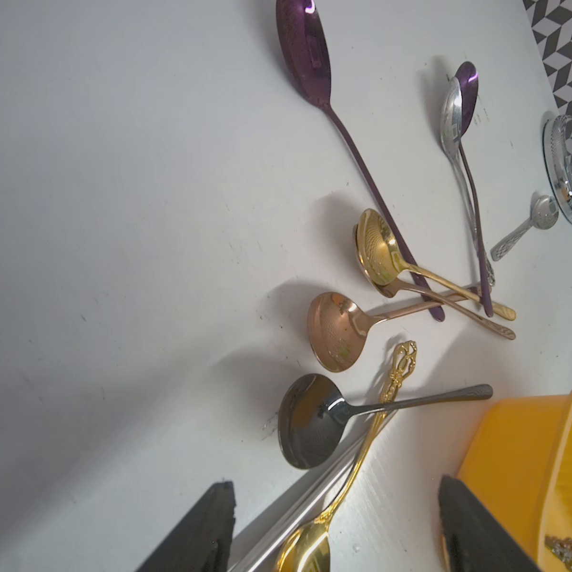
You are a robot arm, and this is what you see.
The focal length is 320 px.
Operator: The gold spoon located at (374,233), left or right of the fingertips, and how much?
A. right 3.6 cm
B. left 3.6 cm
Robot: A. right 3.6 cm
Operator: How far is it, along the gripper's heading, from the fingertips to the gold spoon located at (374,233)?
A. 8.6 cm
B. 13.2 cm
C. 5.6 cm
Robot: B. 13.2 cm
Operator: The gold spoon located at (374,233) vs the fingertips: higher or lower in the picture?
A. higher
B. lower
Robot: A. higher
